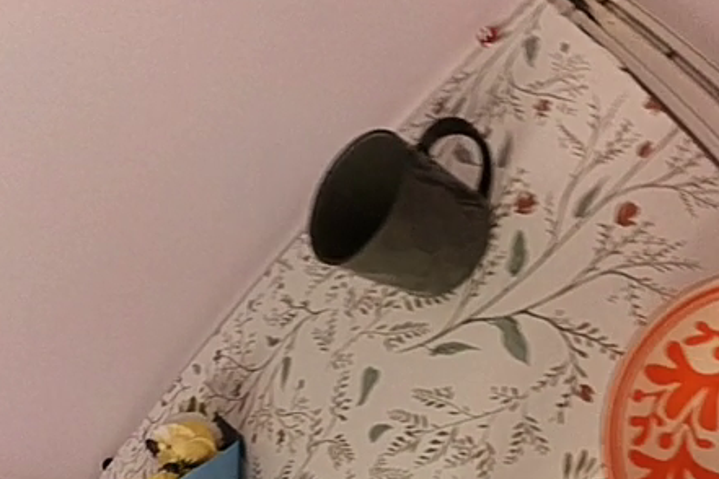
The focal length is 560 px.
narrower than 21cm, the dark cup? Write 1 for yes and 0 for no. Answer: 1
camera to the dark cup distance pls
Report lengths in cm. Answer: 30.2cm
